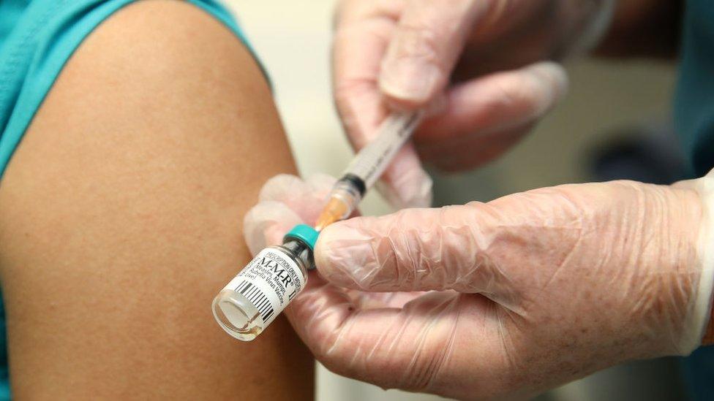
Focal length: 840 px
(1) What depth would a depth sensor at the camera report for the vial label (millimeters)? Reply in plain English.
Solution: It's roughly 218 mm from the lens.
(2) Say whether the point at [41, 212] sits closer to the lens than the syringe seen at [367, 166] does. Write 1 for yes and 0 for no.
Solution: 1
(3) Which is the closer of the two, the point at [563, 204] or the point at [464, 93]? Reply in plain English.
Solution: That would be the point at [563, 204].
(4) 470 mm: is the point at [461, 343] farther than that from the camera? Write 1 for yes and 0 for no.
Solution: 0
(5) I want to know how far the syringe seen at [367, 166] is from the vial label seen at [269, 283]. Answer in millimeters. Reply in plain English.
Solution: That's roughly 78 mm.
